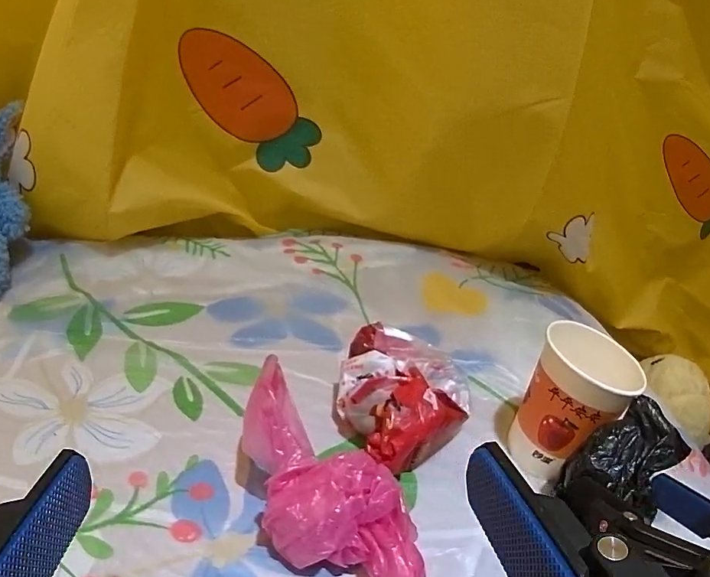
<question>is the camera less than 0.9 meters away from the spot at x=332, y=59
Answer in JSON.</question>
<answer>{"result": true}</answer>
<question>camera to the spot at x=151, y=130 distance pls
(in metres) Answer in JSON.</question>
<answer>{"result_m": 0.35}</answer>
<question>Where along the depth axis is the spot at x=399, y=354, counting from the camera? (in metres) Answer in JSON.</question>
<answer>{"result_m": 0.28}</answer>
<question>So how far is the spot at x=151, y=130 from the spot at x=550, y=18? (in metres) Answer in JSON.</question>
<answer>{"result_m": 0.34}</answer>
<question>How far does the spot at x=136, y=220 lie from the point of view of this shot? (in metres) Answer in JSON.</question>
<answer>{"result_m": 0.35}</answer>
